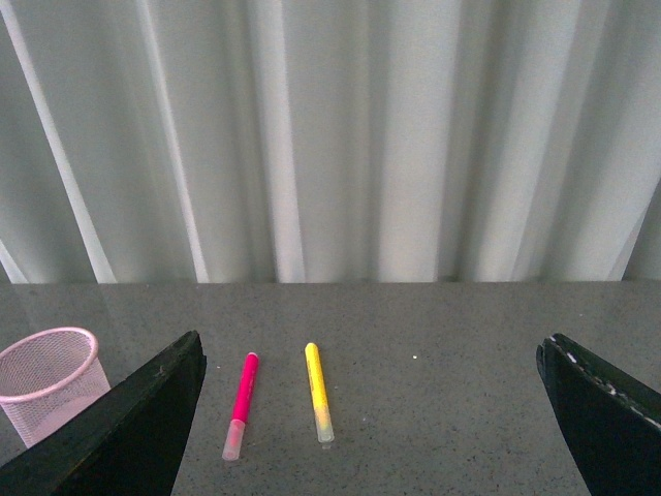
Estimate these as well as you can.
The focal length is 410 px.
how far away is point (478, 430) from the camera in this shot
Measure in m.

0.41

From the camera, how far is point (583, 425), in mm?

83

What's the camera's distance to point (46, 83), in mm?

490

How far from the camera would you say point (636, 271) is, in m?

0.65

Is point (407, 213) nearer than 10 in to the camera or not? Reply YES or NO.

NO

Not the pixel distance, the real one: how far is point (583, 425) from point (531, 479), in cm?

35

